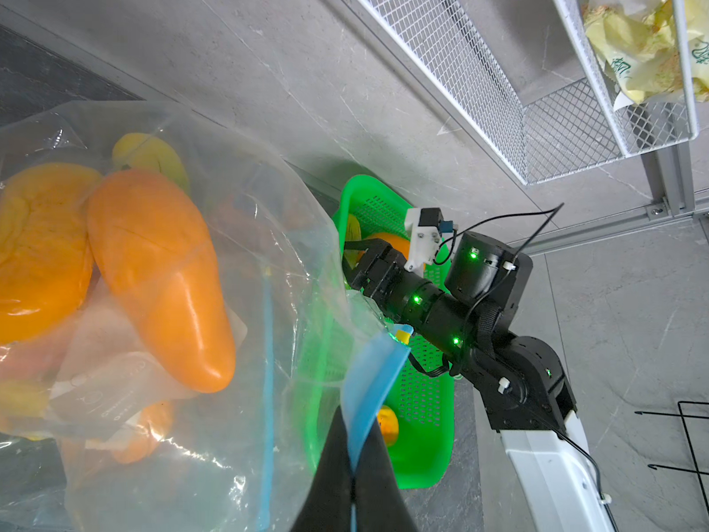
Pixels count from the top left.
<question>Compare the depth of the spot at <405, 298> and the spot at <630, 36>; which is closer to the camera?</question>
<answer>The spot at <630, 36>.</answer>
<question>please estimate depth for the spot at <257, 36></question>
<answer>Around 31.0 cm.</answer>
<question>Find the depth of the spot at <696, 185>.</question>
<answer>Around 51.2 cm.</answer>
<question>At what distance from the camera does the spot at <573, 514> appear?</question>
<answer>Around 24.7 cm.</answer>
